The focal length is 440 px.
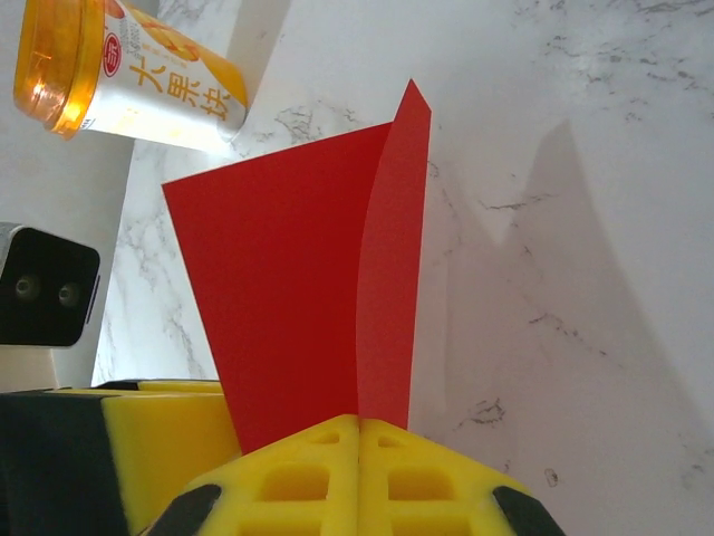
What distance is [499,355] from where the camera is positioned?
0.488 ft

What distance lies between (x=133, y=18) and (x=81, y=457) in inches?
9.03

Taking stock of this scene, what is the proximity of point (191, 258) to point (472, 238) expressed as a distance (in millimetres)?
97

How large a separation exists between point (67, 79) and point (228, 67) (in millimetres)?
102

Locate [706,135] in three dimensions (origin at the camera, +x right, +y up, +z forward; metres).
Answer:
(0.090, 0.035, 0.112)

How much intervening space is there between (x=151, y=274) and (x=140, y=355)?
7.6cm

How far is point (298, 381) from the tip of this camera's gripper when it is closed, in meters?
0.041

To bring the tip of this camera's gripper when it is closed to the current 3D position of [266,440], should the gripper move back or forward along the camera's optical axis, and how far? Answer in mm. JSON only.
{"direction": "forward", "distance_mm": 35}

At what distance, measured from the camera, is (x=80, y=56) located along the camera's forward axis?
216mm

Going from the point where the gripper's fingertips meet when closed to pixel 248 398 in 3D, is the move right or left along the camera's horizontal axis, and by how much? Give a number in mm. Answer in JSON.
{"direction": "left", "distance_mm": 33}

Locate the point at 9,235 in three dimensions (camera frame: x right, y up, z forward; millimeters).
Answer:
(-121, 13, 151)

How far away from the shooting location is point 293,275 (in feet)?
0.438

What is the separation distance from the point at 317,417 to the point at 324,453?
5.7 centimetres

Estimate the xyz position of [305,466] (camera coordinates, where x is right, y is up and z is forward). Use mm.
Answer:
(-8, -31, 70)

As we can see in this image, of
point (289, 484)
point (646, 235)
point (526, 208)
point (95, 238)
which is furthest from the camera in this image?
point (95, 238)

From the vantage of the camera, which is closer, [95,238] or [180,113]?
[180,113]

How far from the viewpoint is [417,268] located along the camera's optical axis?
145 mm

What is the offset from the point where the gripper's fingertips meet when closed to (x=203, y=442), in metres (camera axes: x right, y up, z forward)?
(-0.043, -0.012, 0.029)

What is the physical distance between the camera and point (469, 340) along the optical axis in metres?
0.157

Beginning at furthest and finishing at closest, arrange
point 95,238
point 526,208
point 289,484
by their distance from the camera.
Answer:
point 95,238 → point 526,208 → point 289,484

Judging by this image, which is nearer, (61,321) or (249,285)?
(249,285)

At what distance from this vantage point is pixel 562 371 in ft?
0.437

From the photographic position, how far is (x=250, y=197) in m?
0.137

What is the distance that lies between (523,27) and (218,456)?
0.171m

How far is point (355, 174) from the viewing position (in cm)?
13.4

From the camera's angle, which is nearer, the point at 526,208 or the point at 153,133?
the point at 526,208

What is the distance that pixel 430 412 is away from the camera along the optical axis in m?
0.167
